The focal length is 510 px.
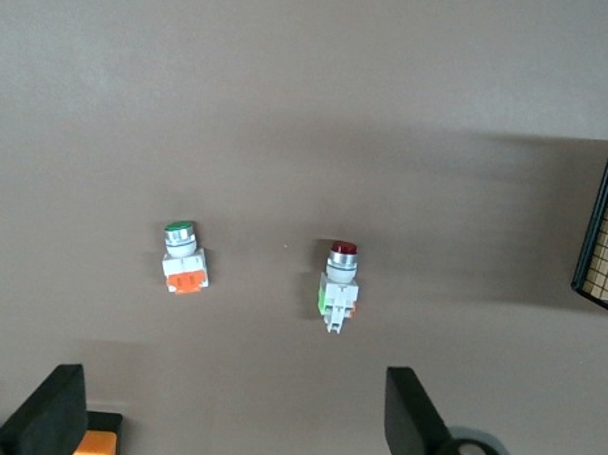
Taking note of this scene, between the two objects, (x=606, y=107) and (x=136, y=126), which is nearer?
(x=136, y=126)

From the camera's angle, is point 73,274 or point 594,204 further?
point 594,204

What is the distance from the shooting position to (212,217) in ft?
1.597

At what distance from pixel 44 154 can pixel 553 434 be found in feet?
2.020

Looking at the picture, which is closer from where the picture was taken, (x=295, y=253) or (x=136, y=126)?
(x=136, y=126)

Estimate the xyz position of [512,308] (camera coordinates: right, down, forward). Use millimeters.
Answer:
(217, 84, 554)

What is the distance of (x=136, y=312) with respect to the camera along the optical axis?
50.0 centimetres

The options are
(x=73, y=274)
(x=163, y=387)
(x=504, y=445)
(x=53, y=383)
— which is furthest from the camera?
(x=504, y=445)

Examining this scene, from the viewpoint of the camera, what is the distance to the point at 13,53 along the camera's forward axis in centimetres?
42.5

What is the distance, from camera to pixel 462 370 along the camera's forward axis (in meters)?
0.564

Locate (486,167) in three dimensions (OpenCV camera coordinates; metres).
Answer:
(0.178, -0.059, 0.511)

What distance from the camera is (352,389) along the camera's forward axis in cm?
55.3

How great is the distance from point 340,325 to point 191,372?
0.163 meters

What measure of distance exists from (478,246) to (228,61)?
1.011ft

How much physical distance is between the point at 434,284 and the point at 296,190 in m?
0.175

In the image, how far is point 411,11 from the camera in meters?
0.464

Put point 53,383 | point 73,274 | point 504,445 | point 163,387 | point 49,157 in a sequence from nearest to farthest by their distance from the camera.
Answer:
1. point 53,383
2. point 49,157
3. point 73,274
4. point 163,387
5. point 504,445

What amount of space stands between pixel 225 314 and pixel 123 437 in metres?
0.175

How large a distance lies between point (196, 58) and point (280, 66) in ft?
0.252

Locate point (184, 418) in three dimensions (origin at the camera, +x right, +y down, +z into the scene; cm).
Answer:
(-12.6, 20.1, 53.6)

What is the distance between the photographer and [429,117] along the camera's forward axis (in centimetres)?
49.1

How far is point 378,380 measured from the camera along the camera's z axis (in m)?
0.555

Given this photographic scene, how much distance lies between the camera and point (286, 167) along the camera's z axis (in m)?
0.484
